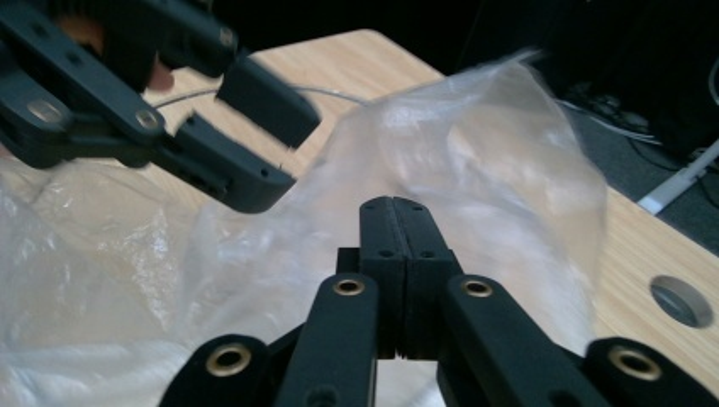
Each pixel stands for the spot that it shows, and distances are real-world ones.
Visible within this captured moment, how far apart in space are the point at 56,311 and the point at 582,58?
1.94 metres

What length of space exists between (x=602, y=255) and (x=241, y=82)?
1.146 ft

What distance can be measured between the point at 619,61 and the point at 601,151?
50.0cm

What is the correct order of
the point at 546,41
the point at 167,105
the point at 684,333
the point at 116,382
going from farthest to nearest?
the point at 546,41 → the point at 167,105 → the point at 684,333 → the point at 116,382

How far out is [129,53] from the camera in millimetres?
151

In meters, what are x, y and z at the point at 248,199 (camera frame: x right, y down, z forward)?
(-0.033, -0.001, 0.110)

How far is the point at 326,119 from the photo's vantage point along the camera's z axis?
440 millimetres

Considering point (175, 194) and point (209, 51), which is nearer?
point (209, 51)

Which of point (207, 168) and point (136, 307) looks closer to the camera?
point (207, 168)

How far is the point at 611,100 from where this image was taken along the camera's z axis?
1812mm

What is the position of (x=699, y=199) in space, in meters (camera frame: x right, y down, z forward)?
(1.310, -0.015, 1.408)

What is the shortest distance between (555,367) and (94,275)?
28.3 centimetres

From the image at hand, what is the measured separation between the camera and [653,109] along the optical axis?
5.462 feet

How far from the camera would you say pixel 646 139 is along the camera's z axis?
64.26 inches

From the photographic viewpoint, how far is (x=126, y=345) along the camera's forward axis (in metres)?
0.22

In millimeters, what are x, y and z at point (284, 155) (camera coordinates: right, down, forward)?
(-79, -51, 389)

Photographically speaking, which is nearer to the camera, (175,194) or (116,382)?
(116,382)

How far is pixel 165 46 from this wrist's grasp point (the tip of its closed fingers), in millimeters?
116

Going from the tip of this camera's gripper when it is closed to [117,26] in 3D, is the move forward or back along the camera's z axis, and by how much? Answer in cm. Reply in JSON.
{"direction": "forward", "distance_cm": 2.6}

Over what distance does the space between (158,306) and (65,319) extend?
53 millimetres

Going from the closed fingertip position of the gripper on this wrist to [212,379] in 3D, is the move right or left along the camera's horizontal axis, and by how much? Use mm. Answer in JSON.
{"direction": "left", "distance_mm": 29}

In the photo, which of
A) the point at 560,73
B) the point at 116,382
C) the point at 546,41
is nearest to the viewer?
the point at 116,382

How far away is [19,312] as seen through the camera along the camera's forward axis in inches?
8.90

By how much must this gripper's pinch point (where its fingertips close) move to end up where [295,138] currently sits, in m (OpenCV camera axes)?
(-0.038, -0.036, 0.058)

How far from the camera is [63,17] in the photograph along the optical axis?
136 millimetres

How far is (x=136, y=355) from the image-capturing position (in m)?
0.22

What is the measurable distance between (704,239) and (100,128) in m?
1.72
